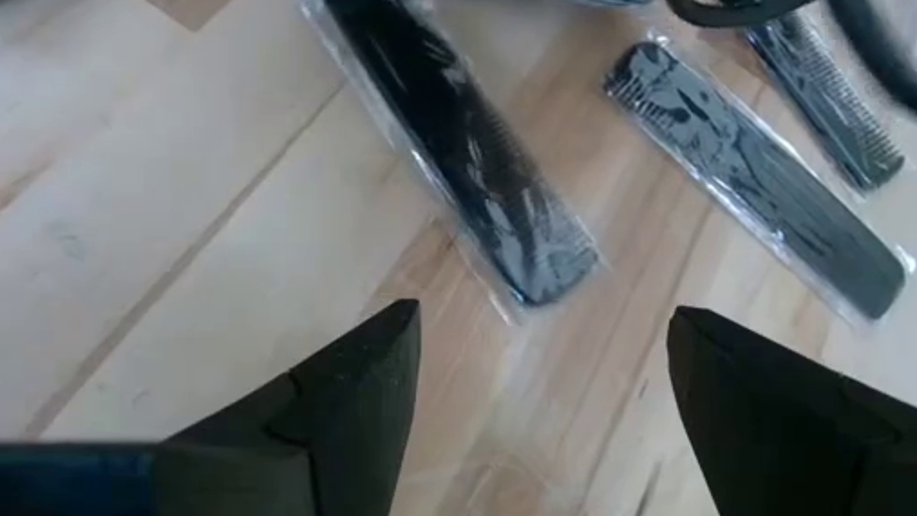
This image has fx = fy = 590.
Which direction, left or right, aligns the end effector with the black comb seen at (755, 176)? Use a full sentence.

Compared with the jaws, the black comb seen at (755, 176) is off to the right.

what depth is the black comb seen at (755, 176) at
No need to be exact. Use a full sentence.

From where the picture was taken, the black comb seen at (755, 176) is about 0.21 metres away.

